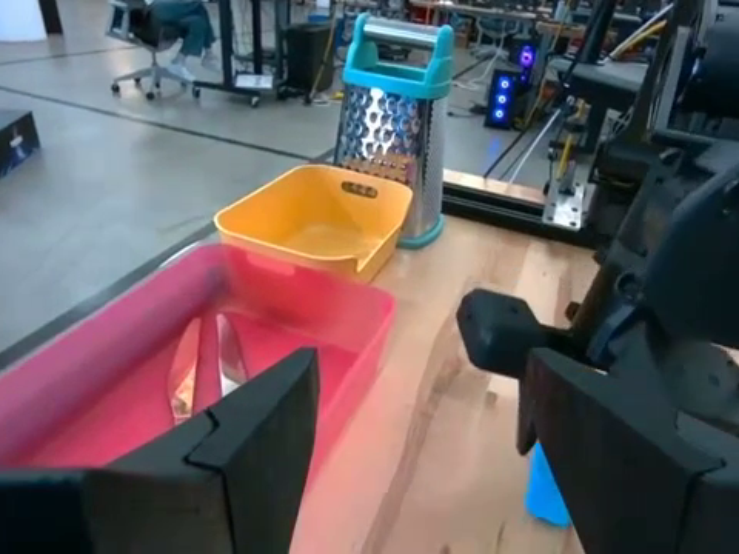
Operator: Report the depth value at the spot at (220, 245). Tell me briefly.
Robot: That's 446 millimeters.
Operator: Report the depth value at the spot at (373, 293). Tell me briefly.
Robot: That's 406 millimeters.
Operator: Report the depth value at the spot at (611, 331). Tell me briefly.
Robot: That's 263 millimeters.
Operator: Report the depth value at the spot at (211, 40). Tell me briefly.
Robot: That's 4028 millimeters.
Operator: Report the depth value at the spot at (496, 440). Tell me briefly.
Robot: That's 369 millimeters.
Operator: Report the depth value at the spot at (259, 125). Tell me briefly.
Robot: That's 3794 millimeters.
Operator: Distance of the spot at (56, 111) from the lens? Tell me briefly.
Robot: Around 3698 millimeters.
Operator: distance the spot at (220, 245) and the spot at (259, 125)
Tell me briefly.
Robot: It's about 3599 millimeters.
